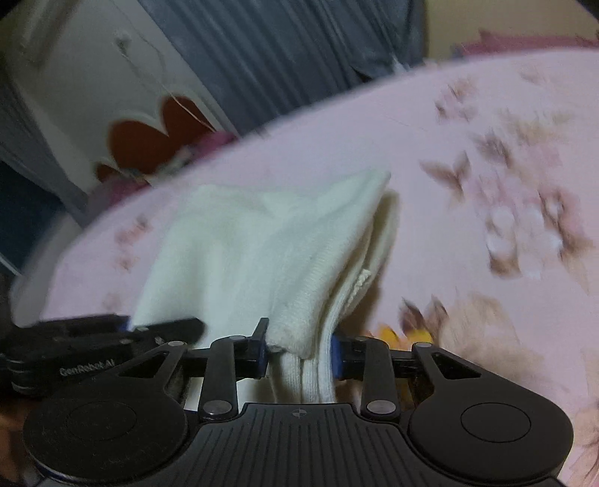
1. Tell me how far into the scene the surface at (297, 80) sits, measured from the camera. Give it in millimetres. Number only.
1245
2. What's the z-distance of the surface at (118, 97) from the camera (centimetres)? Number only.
138.7
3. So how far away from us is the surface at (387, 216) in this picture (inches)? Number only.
8.1
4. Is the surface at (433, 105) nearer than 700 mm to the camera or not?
yes
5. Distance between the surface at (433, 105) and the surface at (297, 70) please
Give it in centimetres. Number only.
123.2
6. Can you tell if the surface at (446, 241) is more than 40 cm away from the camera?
no
